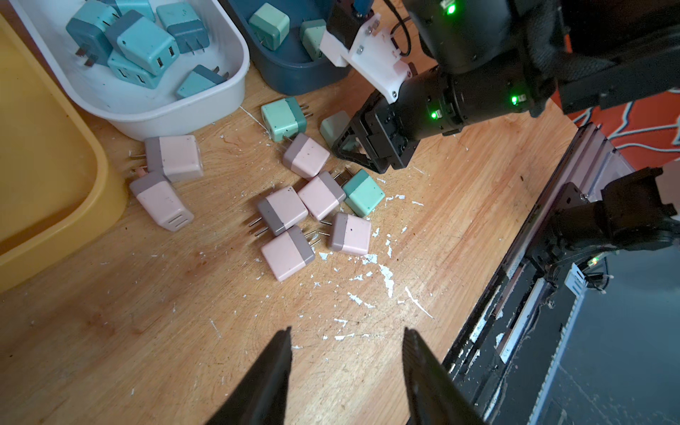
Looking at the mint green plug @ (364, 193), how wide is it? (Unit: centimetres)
4.4 cm, roughly.
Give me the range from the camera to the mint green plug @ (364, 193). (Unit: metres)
The mint green plug @ (364, 193) sits about 0.295 m away.
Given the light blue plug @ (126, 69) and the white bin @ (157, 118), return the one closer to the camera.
The white bin, I think.
